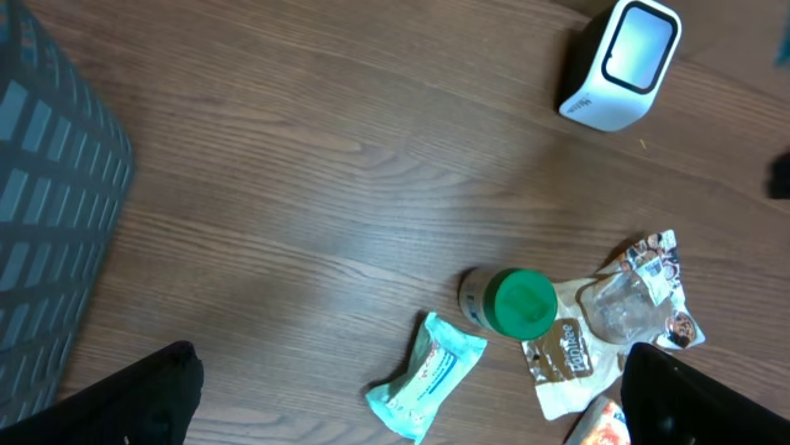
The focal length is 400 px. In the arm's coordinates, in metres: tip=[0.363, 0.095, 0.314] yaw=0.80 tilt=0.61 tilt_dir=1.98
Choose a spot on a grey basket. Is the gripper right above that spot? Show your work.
Grey basket: at (49, 235)
Where the gripper would land: (314, 288)
Gap right in the image ≈ -0.174 m
Gap up in the image ≈ 0.041 m
Image right, in the arm's axes = (cos(yaw), sin(yaw)) = (cos(0.80), sin(0.80)) = (0.697, 0.717)
Image up, in the arm's axes = (-sin(yaw), cos(yaw)) = (-0.717, 0.697)
Move = gap right × image right + gap up × image up = -0.174 × (0.697, 0.717) + 0.041 × (-0.717, 0.697) = (-0.151, -0.096) m
Goal = tip + move = (0.363, 0.095) + (-0.151, -0.096) = (0.212, -0.001) m
Length of the move = √((-0.151)² + (-0.096)²) = 0.179 m
Lined up (within 0.02 m)? 0.179 ≥ 0.02, so no
